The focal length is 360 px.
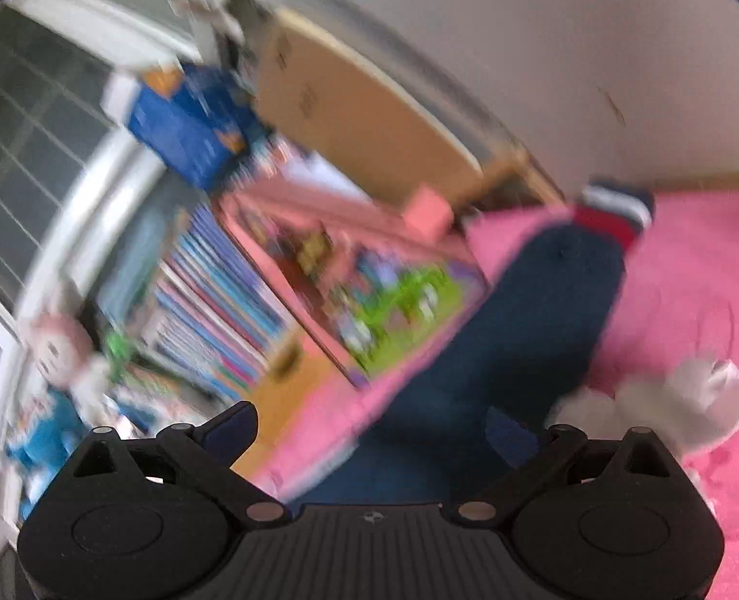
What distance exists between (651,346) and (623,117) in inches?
6.51

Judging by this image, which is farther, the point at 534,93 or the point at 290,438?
the point at 290,438

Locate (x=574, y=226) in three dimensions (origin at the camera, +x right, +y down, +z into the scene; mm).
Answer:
(123, -46, 192)

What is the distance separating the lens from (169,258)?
514mm

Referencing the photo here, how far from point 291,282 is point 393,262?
98 mm

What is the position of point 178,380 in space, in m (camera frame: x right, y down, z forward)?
(-0.323, 0.132, 0.546)

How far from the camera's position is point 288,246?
33.9 cm

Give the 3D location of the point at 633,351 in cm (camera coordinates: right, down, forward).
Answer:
(13.4, 2.4, 14.9)

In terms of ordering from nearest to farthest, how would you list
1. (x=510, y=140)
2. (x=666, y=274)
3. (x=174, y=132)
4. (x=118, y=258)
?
(x=666, y=274)
(x=510, y=140)
(x=174, y=132)
(x=118, y=258)

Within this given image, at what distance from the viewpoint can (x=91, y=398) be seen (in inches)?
20.86

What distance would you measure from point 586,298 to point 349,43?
1.019ft

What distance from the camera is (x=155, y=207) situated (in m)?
0.64

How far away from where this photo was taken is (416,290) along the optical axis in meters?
0.34

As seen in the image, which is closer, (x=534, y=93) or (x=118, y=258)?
(x=534, y=93)

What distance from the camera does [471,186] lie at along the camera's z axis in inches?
13.32

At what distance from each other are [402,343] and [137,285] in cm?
47.5

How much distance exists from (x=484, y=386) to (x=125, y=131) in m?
0.81

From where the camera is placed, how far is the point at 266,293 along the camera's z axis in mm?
549

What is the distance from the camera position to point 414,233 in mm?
329

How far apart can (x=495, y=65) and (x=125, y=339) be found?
2.229ft

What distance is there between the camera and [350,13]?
26.3 cm

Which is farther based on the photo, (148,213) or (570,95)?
(148,213)

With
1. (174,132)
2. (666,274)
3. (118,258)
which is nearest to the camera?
(666,274)
